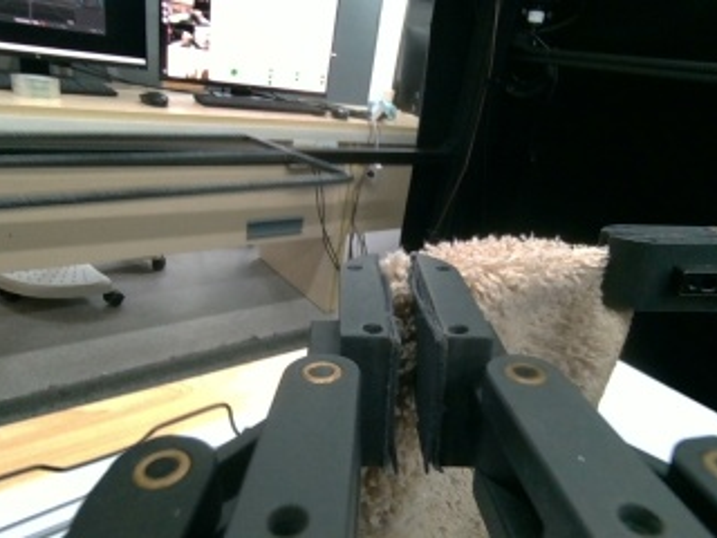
From this vantage point, how far off is point x=39, y=400?
125.9 cm
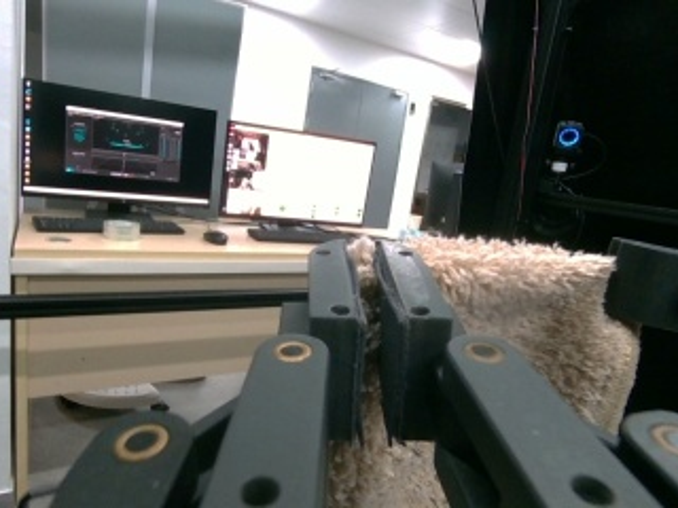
From this vantage point, how far off is point x=507, y=354?
7.0 cm
